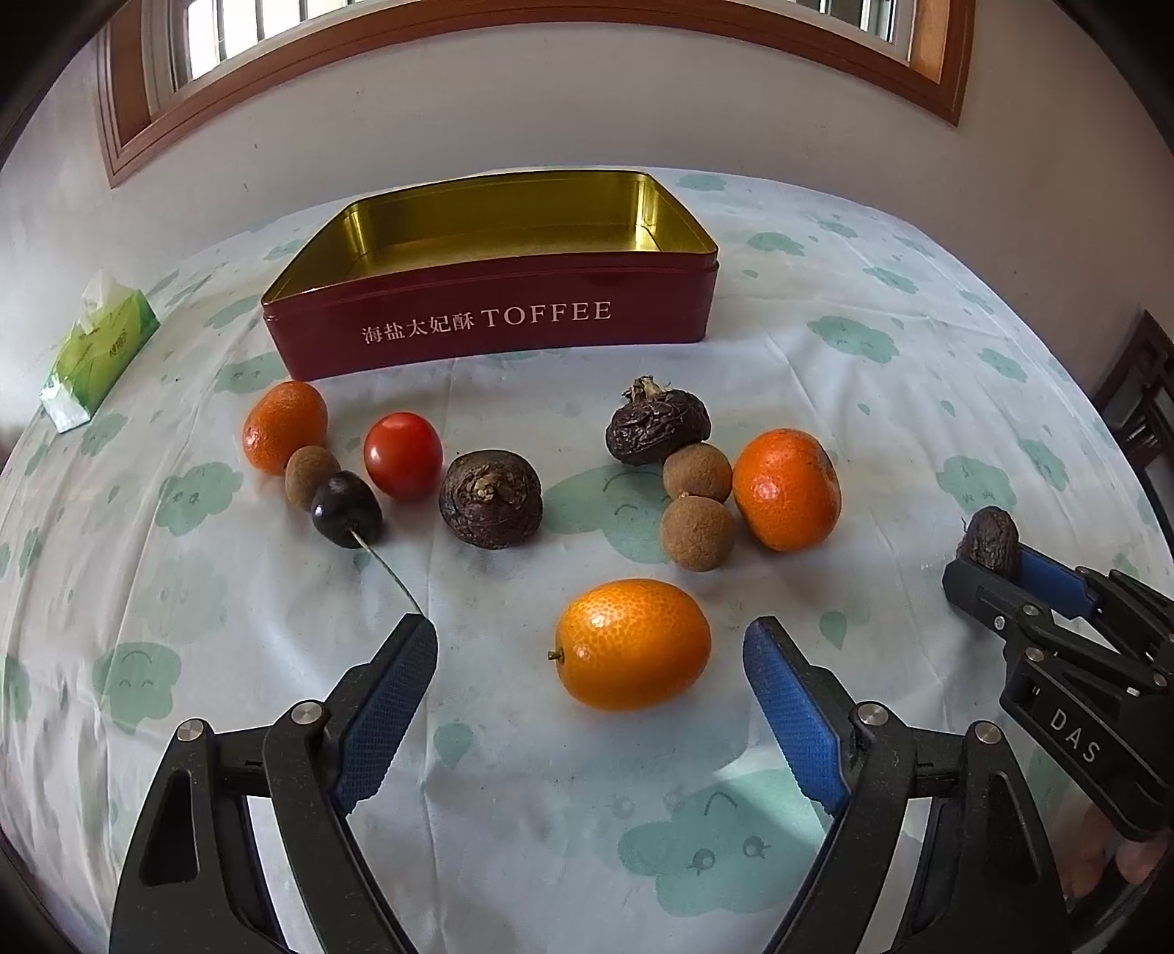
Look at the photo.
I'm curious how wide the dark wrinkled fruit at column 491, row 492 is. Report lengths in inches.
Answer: 1.3
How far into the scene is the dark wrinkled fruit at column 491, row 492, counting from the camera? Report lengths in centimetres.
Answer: 13.6
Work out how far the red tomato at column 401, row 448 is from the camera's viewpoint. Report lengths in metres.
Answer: 0.145
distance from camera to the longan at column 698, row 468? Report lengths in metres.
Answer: 0.145
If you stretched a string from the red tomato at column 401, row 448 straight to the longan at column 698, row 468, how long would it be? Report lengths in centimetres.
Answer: 10.1
